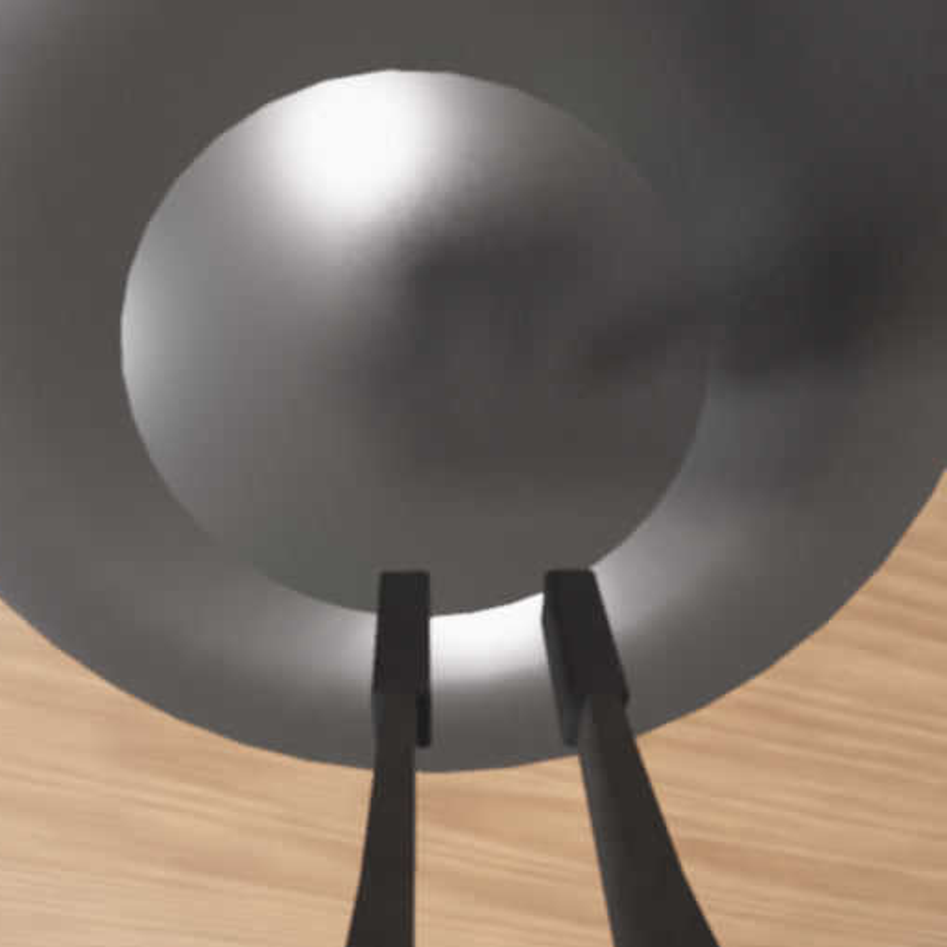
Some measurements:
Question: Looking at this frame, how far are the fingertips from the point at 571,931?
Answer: I'd put it at 245 mm.

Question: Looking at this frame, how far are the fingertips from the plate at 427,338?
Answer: I'd put it at 61 mm.

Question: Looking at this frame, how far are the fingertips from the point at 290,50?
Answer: I'd put it at 100 mm.

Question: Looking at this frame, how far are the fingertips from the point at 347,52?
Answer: I'd put it at 97 mm.

